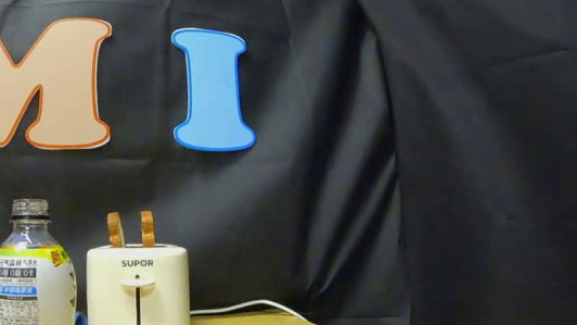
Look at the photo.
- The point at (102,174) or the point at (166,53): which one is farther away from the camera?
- The point at (166,53).
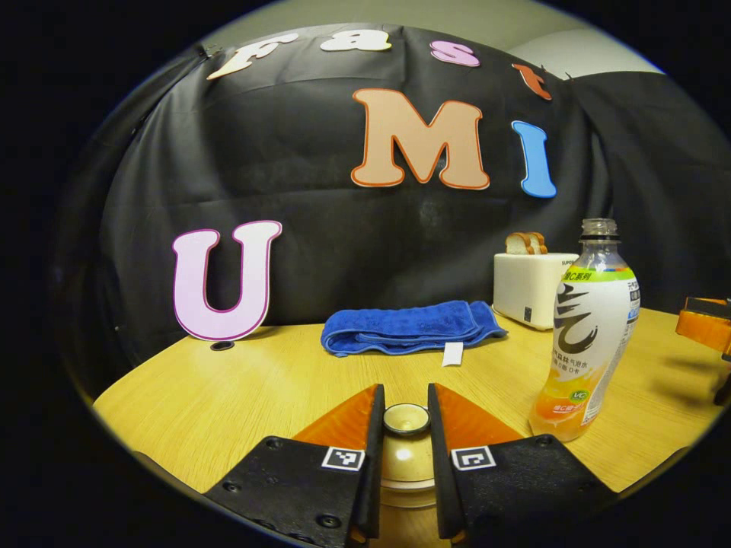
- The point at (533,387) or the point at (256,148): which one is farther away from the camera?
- The point at (256,148).
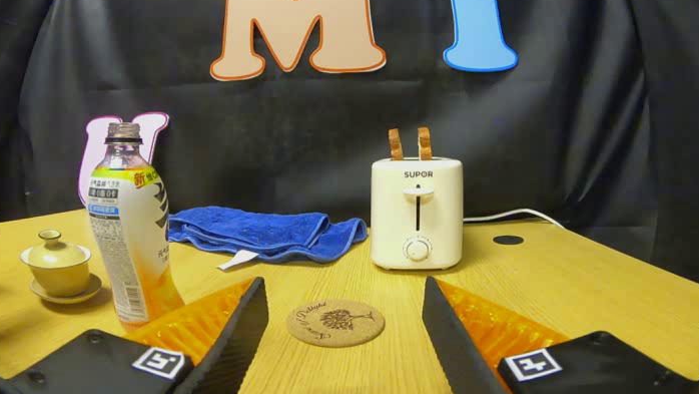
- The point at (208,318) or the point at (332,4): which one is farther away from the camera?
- The point at (332,4).
